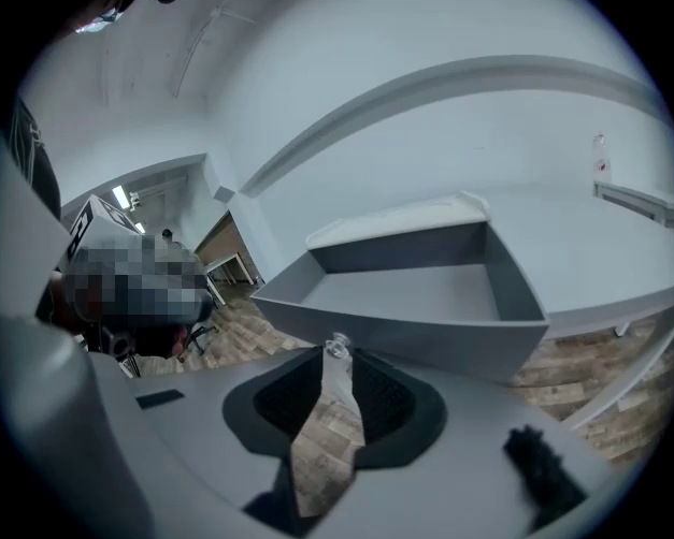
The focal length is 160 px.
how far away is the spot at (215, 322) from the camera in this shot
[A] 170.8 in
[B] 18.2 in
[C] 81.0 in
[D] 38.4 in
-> [C]
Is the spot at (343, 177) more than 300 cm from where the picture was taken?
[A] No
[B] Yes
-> [A]
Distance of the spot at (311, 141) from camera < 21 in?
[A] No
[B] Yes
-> [A]
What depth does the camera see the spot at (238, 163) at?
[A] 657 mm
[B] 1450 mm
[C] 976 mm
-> [B]
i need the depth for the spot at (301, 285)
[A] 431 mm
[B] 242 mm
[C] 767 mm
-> [B]
